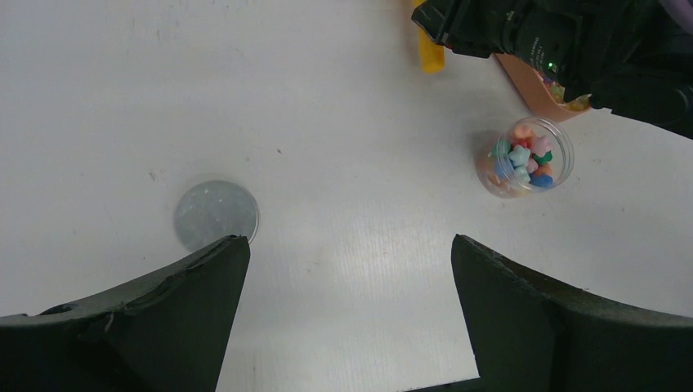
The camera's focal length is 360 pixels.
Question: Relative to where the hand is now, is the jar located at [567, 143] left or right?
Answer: right

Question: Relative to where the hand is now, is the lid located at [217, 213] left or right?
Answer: left

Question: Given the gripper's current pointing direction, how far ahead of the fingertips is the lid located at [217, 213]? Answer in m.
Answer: ~0.142 m

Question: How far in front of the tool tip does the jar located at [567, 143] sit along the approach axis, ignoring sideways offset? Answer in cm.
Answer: ~21.1 cm

